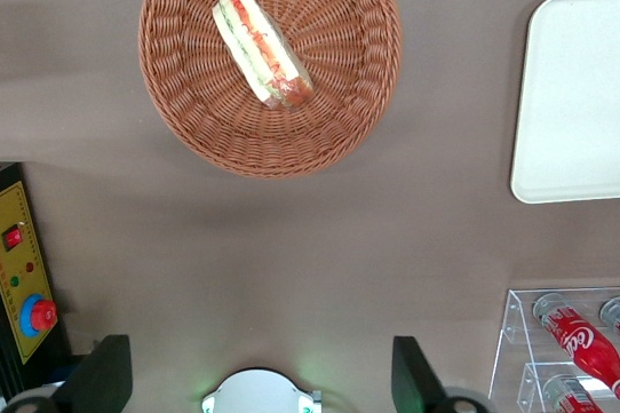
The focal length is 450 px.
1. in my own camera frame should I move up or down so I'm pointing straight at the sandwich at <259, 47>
up
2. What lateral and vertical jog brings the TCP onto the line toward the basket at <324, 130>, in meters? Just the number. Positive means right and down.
+0.047, -0.072
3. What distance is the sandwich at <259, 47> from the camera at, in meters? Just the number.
0.449
